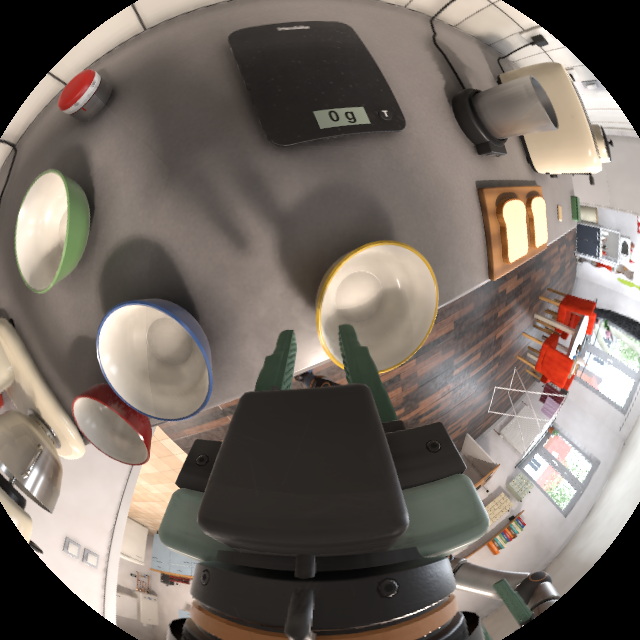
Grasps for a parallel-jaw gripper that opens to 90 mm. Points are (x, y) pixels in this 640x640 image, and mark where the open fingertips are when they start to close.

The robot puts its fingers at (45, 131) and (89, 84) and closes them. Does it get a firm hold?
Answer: No

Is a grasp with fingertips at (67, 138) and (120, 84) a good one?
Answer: No

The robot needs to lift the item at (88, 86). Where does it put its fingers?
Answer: [[61, 121], [110, 70]]

